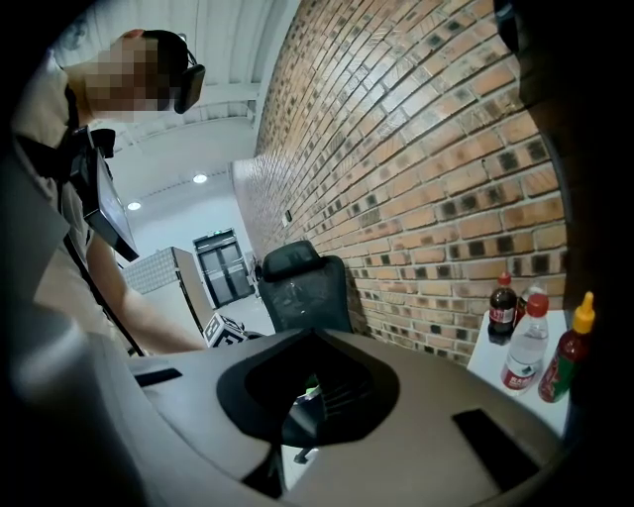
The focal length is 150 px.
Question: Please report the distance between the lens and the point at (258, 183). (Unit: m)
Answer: Close to 1.845 meters.

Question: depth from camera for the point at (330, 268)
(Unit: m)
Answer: Close to 0.750 meters.

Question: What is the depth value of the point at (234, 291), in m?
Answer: Around 5.212 meters.

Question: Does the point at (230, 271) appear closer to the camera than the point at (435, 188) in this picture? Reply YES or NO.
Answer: NO.

